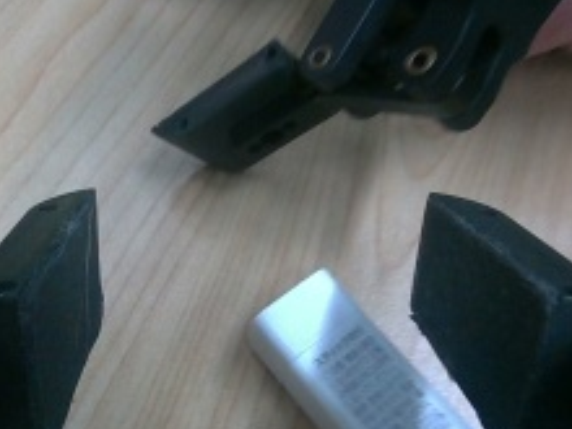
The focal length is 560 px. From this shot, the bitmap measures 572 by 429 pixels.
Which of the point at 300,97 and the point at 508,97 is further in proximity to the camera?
the point at 508,97

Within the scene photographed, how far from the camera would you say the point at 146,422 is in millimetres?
118

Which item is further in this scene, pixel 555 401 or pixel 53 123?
pixel 53 123

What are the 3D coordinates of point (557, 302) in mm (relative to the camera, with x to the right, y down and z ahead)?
(32, 11, 72)

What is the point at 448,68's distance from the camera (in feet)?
0.348

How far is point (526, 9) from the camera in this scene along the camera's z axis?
113 millimetres

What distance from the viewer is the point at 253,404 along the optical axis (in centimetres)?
12.3

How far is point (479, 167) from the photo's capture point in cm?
16.3

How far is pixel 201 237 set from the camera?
0.464 feet

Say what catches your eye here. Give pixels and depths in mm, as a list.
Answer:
- white tube (386, 425): 105 mm

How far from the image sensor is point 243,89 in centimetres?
12.4

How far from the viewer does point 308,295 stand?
0.380ft

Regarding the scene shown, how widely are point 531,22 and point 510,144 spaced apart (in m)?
0.059

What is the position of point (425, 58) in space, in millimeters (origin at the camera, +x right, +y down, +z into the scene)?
(25, -29, 108)

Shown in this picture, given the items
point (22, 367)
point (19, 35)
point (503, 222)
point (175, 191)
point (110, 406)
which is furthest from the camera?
point (19, 35)

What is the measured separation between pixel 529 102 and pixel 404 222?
0.059m

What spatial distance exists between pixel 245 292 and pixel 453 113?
0.061 metres

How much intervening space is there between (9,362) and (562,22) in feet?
0.424
